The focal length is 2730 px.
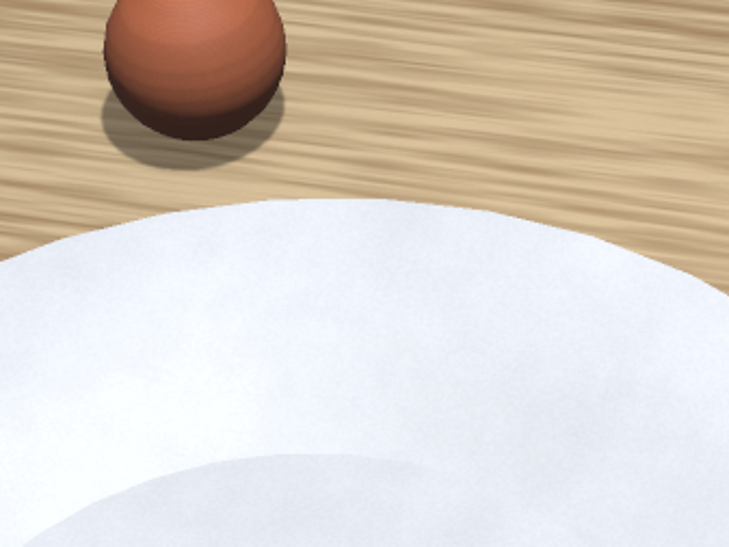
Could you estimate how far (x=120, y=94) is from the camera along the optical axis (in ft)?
1.93

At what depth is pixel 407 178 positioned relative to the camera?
0.59m

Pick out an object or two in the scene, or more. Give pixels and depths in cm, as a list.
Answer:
- ball (195, 48): 57.4 cm

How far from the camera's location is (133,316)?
0.54 m

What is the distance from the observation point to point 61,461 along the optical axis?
1.723 feet

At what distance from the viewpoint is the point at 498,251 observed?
1.775 feet
